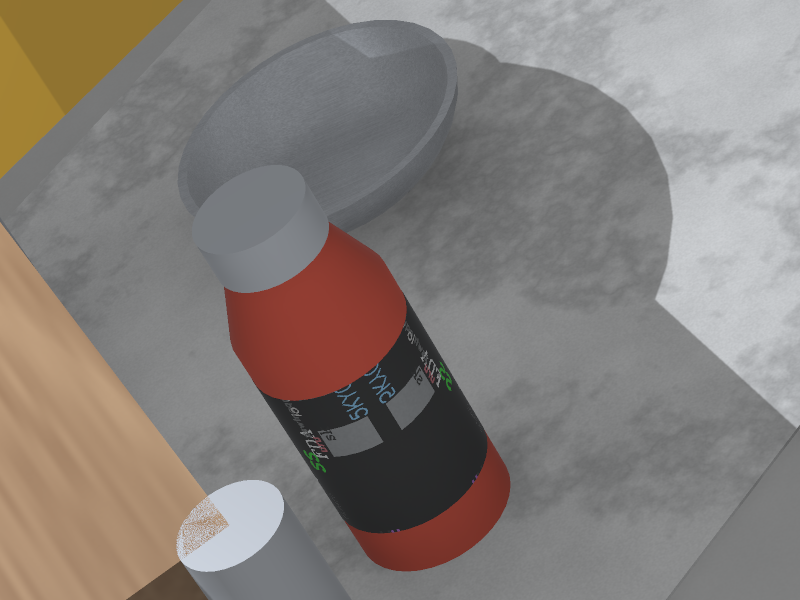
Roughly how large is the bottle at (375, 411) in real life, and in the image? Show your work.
True span ~ 11.4 cm
Endpoints: (229, 181), (465, 551)
Apparent span = sqrt((465 - 229)**2 + (551 - 181)**2) = 439 px
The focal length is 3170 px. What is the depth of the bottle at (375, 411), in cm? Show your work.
Depth = focal length * true span / apparent span = 3170 * 11.4 / 439 = 82.3 cm
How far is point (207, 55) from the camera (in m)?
1.017
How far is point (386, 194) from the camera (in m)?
0.889
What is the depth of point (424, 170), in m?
0.899
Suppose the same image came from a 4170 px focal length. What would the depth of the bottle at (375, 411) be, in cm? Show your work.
Depth = focal length * true span / apparent span = 4170 * 11.4 / 439 = 108.3 cm
